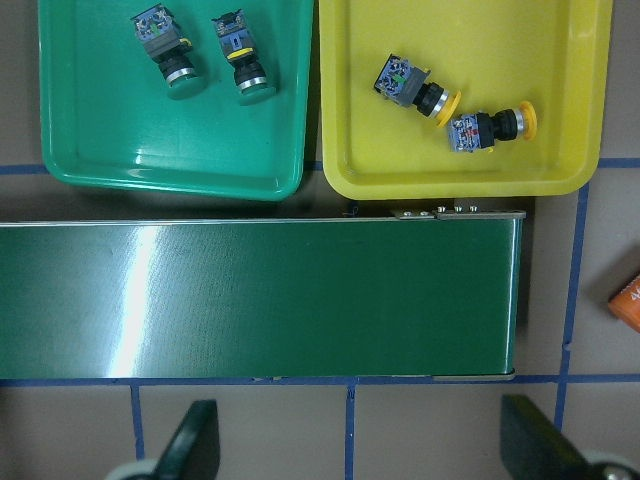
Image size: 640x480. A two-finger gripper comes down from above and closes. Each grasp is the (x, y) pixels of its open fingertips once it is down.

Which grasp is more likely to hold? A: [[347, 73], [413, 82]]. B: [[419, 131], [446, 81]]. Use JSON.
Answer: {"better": "B", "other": "finger_hits_object"}

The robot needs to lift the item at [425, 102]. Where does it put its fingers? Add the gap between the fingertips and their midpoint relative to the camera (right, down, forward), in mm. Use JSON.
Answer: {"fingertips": [[398, 119], [429, 64]], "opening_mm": 59, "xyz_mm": [89, -144, 452]}

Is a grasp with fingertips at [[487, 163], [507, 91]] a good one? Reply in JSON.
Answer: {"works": true}

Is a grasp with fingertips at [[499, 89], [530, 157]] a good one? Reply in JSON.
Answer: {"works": true}

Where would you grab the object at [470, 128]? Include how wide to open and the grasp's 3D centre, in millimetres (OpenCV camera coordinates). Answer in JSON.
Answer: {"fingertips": [[482, 102], [489, 156]], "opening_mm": 53, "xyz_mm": [161, -108, 459]}

